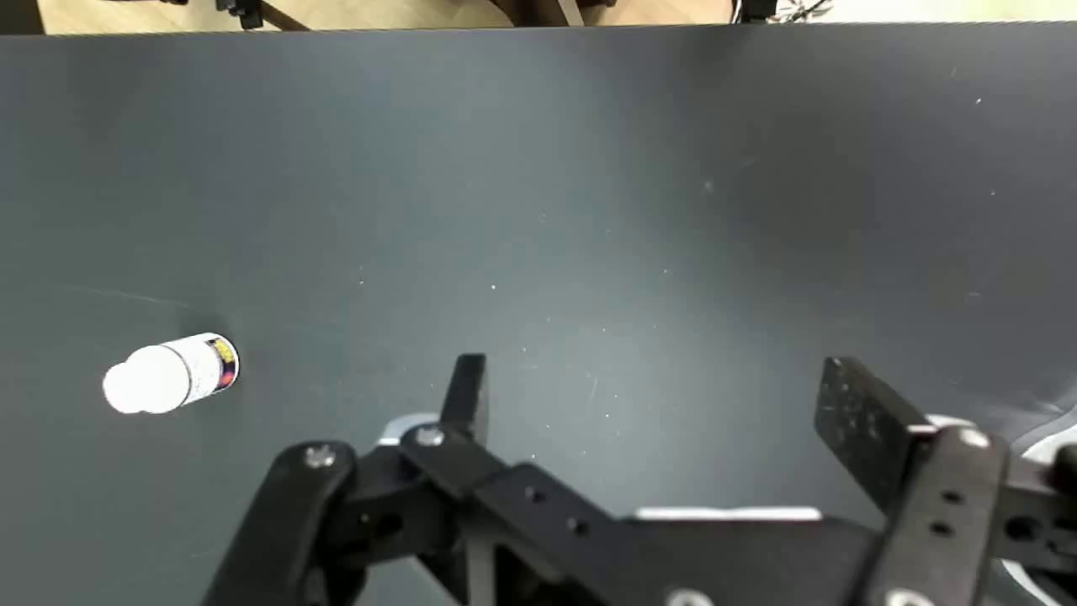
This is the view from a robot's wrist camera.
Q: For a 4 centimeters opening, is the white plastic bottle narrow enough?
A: Nope
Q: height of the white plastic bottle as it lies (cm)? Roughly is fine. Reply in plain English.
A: The white plastic bottle rises 9 centimeters from the table.
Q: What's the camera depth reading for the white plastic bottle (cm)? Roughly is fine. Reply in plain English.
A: The photo places the white plastic bottle at a depth of 51 centimeters.
